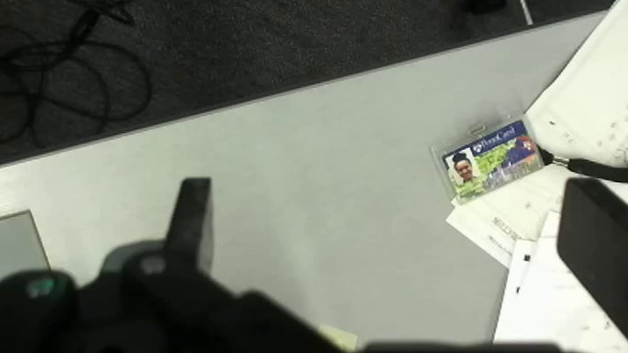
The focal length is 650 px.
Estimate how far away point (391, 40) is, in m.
1.311
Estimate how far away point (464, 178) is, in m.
0.636
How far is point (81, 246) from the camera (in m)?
0.598
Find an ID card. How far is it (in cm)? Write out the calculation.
Position in the image: (493, 159)
Opposite edges: (450, 180), (533, 140)
Apparent span = sqrt((533 - 450)**2 + (180 - 140)**2) = 92 px
Physical span ~ 8.8 cm
Distance from the camera = focal length * physical span / apparent span = 650 * 8.8 / 92 = 62.2 cm
